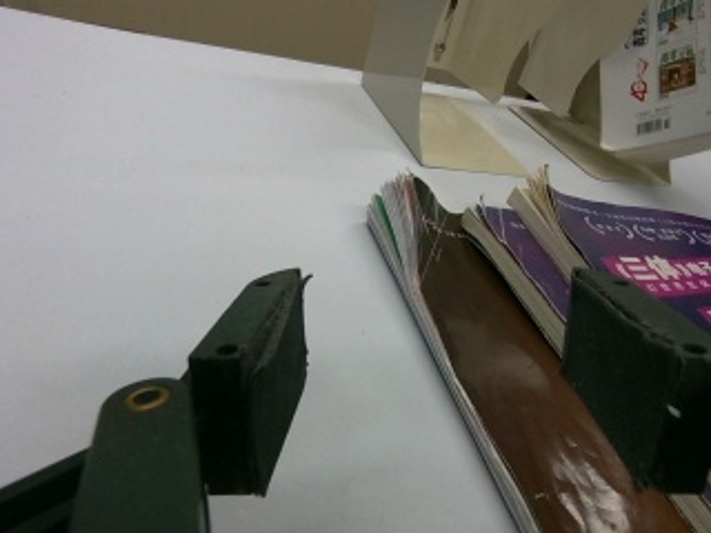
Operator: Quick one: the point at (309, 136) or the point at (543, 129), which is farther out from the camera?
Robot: point at (543, 129)
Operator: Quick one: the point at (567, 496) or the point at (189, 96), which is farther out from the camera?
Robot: point at (189, 96)
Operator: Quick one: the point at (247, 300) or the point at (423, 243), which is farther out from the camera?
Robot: point at (423, 243)
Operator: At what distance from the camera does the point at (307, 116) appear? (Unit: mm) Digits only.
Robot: 311
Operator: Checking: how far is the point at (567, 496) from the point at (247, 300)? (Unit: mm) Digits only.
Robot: 106
